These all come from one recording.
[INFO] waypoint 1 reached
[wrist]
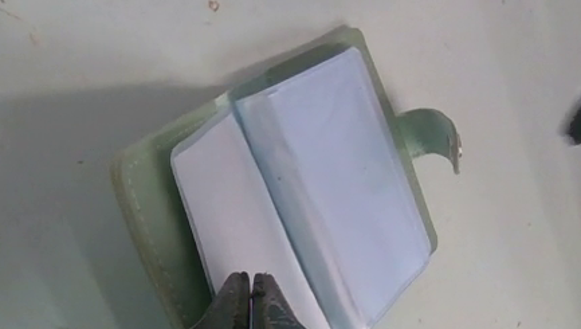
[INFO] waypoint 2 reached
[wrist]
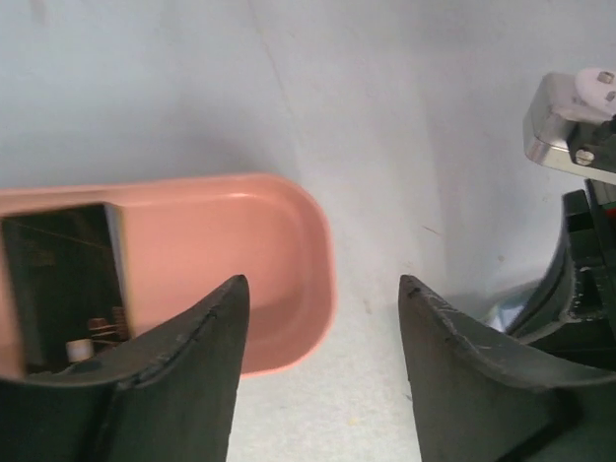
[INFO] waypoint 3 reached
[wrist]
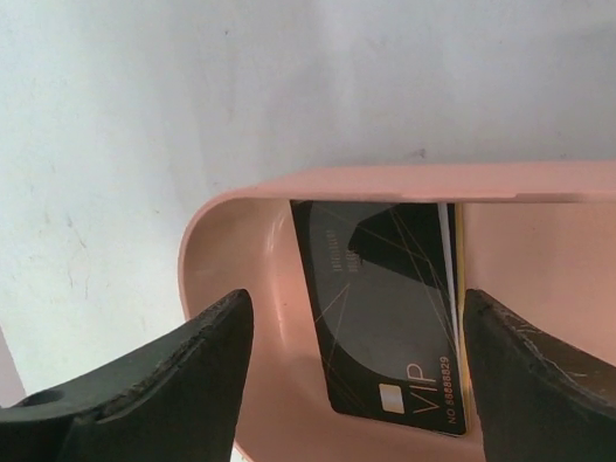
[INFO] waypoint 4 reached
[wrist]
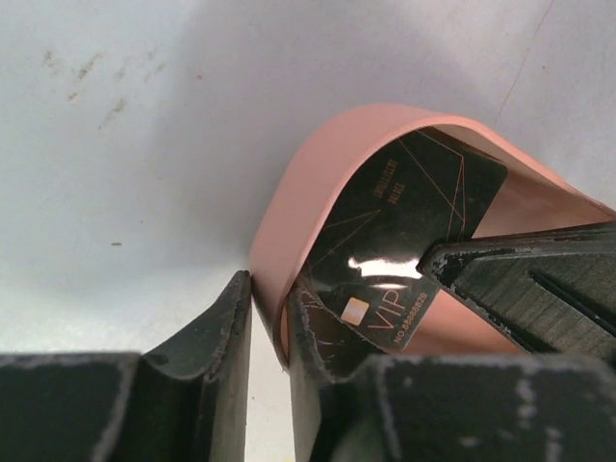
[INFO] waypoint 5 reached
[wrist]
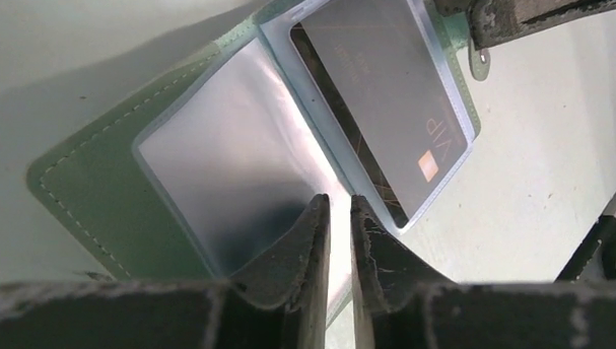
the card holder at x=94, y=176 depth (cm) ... 11.6
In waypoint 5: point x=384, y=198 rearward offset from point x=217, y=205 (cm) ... 3.0
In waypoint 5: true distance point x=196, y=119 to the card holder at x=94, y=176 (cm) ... 2.9
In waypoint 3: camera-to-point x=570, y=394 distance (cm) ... 7.0
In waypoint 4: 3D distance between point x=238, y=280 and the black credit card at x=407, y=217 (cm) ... 7.0
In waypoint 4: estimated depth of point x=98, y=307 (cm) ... 13.3
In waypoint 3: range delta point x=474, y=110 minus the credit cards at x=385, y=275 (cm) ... -2.3
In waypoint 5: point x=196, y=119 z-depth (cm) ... 12.4
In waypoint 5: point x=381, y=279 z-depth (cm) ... 7.8
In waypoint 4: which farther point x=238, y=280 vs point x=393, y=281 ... point x=393, y=281
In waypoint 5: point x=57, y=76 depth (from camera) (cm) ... 11.3
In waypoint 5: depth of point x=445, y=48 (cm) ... 17.8
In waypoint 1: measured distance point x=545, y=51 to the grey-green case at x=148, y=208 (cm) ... 32.7
